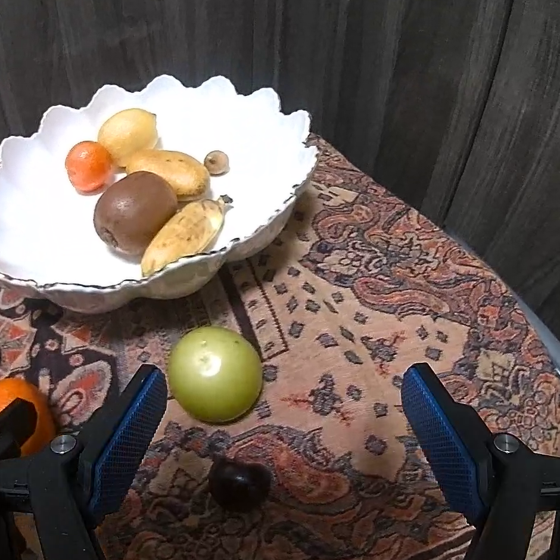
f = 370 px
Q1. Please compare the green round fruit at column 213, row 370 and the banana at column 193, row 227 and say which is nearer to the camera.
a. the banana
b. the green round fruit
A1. b

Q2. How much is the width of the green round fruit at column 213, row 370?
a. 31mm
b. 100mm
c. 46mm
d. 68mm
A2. c

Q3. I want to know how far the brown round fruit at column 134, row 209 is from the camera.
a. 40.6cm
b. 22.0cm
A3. b

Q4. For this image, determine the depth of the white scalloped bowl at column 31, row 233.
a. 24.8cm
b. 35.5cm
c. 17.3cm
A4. a

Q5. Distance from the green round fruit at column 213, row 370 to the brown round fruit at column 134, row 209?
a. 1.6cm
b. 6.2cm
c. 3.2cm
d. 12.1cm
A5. d

